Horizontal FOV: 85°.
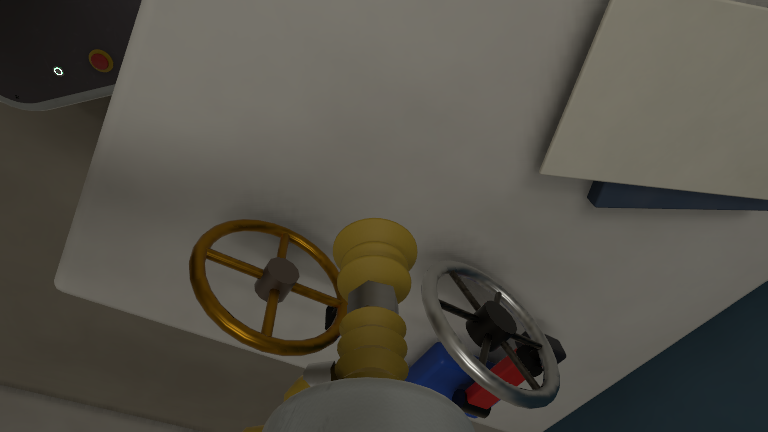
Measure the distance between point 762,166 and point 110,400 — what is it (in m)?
2.476

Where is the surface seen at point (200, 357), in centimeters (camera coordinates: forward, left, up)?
(186.3, 81.0, -62.4)

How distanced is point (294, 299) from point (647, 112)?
1.807 ft

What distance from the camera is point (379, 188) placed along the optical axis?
1.871ft

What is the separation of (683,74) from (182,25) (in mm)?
548

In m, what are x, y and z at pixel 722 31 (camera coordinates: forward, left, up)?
(0.449, -0.360, 0.196)

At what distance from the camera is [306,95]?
0.491 meters

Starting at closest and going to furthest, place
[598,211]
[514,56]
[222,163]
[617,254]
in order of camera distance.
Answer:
[514,56]
[222,163]
[598,211]
[617,254]

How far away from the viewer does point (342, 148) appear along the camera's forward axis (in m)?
0.533

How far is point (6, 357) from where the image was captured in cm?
177.1

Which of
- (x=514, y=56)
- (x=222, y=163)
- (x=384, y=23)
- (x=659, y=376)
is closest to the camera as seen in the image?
(x=384, y=23)

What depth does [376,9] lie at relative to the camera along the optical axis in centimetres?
44.5

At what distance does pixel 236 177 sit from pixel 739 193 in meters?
0.676

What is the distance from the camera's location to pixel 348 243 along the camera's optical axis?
118 mm

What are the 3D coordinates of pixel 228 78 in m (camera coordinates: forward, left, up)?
(0.474, 0.174, 0.154)

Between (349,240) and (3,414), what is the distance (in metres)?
2.478

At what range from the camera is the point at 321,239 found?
0.612 metres

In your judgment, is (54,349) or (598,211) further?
(54,349)

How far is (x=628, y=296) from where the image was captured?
732mm

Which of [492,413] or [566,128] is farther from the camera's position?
[492,413]

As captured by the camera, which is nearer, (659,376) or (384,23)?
(384,23)

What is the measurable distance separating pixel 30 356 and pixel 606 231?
2226 mm

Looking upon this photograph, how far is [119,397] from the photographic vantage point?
198.2 centimetres
